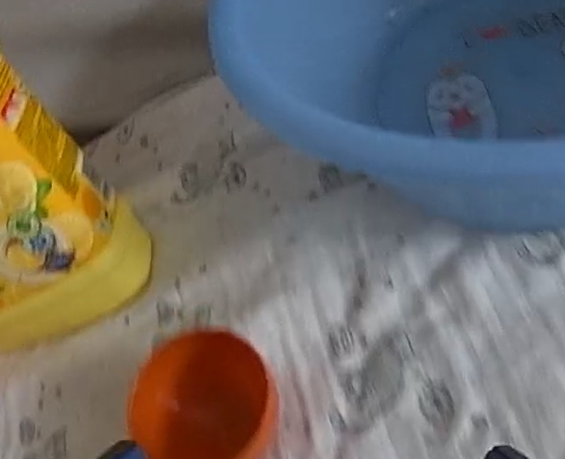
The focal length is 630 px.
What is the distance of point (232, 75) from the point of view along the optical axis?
9.97 inches

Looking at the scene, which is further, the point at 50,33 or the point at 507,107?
the point at 50,33

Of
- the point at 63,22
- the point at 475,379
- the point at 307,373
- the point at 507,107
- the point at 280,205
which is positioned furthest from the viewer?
the point at 63,22

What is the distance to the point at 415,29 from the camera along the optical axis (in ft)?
1.200

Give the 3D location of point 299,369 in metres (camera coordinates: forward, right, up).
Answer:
(0.273, 0.007, -0.061)

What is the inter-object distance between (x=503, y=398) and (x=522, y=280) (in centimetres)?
5.3

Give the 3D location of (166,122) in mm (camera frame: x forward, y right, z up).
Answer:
(391, -73, 68)

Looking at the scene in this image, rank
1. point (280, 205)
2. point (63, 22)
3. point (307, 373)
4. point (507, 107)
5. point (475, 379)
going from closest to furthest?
point (475, 379), point (307, 373), point (507, 107), point (280, 205), point (63, 22)

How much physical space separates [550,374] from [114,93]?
32.6cm

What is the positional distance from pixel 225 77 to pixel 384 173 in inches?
3.59

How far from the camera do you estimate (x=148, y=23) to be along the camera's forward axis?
0.392m

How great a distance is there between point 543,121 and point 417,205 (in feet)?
0.266

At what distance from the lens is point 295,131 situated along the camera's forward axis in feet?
0.724

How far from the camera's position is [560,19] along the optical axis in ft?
1.078

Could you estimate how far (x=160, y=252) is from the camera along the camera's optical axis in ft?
1.200

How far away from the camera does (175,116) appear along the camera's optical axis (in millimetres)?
390

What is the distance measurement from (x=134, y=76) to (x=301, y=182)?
0.147 metres

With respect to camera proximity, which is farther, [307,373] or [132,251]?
[132,251]

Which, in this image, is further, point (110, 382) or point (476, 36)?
point (476, 36)

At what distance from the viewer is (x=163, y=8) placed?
388 millimetres

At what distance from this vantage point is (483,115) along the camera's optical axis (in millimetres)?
312

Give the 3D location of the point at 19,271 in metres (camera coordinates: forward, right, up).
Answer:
(0.315, -0.140, -0.020)
